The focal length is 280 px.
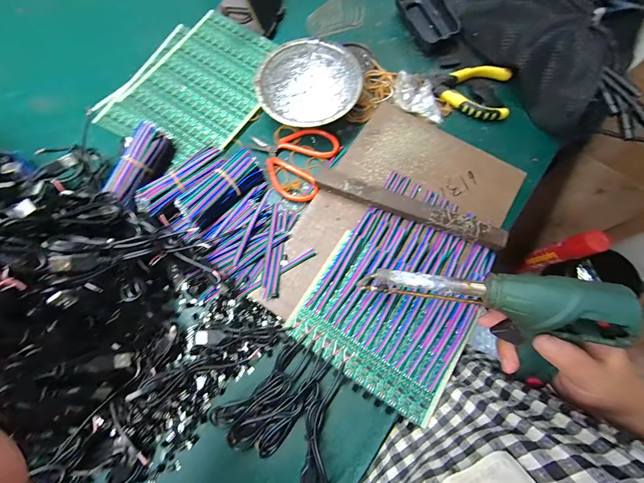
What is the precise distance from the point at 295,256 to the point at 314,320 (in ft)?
0.242

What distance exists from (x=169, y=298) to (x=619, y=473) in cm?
38.0

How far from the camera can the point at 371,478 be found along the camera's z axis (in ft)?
0.825

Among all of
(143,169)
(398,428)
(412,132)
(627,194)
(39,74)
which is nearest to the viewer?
(398,428)

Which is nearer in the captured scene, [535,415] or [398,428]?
[535,415]

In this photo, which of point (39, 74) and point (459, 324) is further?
point (39, 74)

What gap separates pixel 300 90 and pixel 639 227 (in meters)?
1.065

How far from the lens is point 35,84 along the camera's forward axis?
0.388 m

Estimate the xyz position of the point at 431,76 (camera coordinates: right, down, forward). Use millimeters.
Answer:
(150, -226, 377)

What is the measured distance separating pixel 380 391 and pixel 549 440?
128 millimetres

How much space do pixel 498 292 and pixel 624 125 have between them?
0.266 metres

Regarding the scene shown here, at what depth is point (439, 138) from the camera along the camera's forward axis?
34.8cm

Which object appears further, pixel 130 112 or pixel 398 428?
pixel 130 112

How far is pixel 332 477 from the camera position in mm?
258

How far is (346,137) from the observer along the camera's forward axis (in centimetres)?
35.7

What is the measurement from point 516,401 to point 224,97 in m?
0.466

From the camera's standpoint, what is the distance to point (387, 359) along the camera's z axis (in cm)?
27.8

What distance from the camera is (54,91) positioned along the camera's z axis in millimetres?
389

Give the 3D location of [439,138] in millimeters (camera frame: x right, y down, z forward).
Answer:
(148, -130, 348)

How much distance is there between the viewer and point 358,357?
0.279 metres

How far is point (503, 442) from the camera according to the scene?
0.198 metres

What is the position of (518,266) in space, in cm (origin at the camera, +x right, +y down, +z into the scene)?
(72.4, 9.1, 101.4)

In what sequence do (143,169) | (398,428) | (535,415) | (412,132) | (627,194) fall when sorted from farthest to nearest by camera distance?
(627,194), (412,132), (143,169), (398,428), (535,415)
